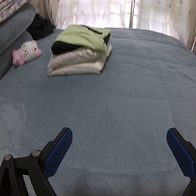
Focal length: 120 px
By my estimate, the black garment seen at x=40, y=26 is 1051 millimetres from the camera.
Between the blue bed seen at x=118, y=90 and the glossy white jacket seen at x=77, y=64, the lens is nearest to the blue bed.
Point x=19, y=95 appears at a camera distance of 472 millimetres.
The estimated depth of point x=79, y=15 from the camera is 1156 millimetres.
